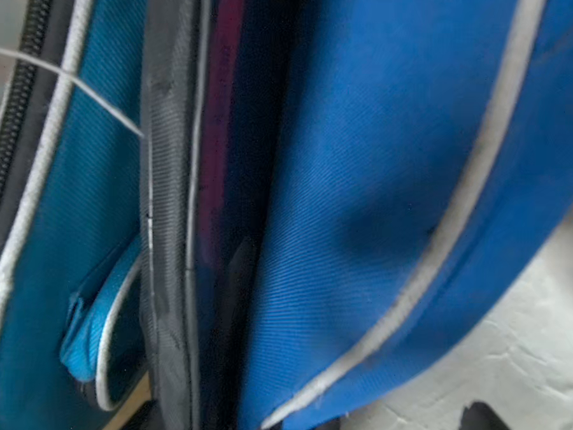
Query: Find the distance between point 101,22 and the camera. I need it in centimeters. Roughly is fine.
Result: about 9 centimeters
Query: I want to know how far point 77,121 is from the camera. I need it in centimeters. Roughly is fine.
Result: about 10 centimeters
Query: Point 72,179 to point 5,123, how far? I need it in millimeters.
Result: about 17 millimeters
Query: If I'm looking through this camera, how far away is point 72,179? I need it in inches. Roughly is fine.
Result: about 4 inches
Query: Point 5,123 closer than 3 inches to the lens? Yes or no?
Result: no
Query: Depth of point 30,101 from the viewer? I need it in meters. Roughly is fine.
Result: about 0.09 meters
